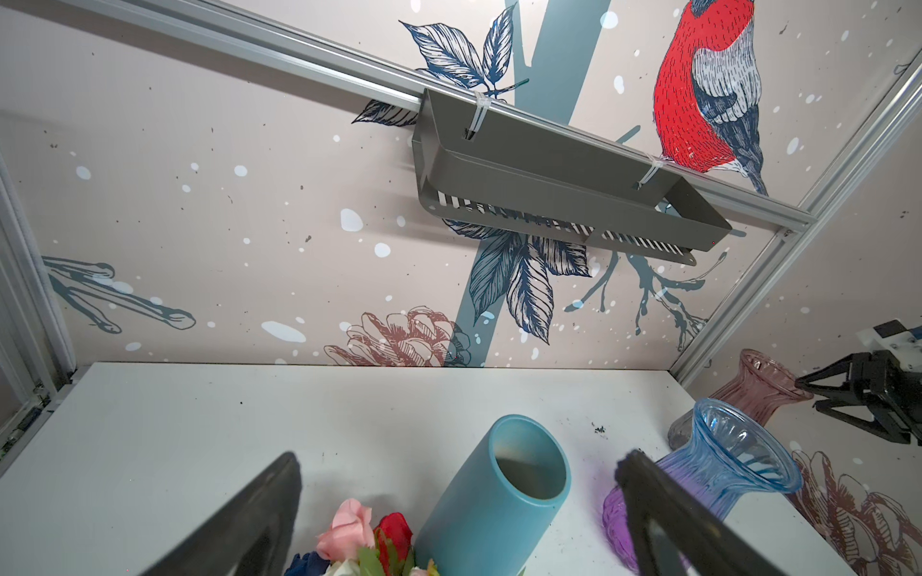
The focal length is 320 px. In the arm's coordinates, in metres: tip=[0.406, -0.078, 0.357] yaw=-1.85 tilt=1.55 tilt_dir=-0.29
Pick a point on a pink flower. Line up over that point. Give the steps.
Pink flower: pixel (350, 534)
Spot straight below the gripper: below the image
Error right in the image ≈ -0.024 m
Error up in the image ≈ 0.101 m
Image right, in the arm's axes = (cos(yaw), sin(yaw)) = (cos(-1.85), sin(-1.85)) = (-0.276, -0.961)
Image up, in the arm's axes = (-sin(yaw), cos(yaw)) = (0.961, -0.276)
Move = error right * image right + error up * image up = -0.024 * (-0.276, -0.961) + 0.101 * (0.961, -0.276) = (0.104, -0.005) m
Target = tip + move = (0.406, -0.078) + (0.104, -0.005) = (0.510, -0.083) m
Distance to move = sqrt(0.104^2 + (-0.005)^2) = 0.104 m
Lined up before moving (within 0.02 m)? 0.104 >= 0.02, so no
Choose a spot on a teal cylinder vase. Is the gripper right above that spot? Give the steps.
Teal cylinder vase: pixel (504, 497)
Spot straight below the gripper: below the image
Error right in the image ≈ 0.075 m
Error up in the image ≈ 0.078 m
Image right, in the arm's axes = (cos(yaw), sin(yaw)) = (cos(-1.85), sin(-1.85)) = (-0.276, -0.961)
Image up, in the arm's axes = (-sin(yaw), cos(yaw)) = (0.961, -0.276)
Move = error right * image right + error up * image up = 0.075 * (-0.276, -0.961) + 0.078 * (0.961, -0.276) = (0.054, -0.094) m
Target = tip + move = (0.406, -0.078) + (0.054, -0.094) = (0.460, -0.172) m
Distance to move = sqrt(0.054^2 + (-0.094)^2) = 0.108 m
Lined up (within 0.02 m)? 0.108 >= 0.02, so no
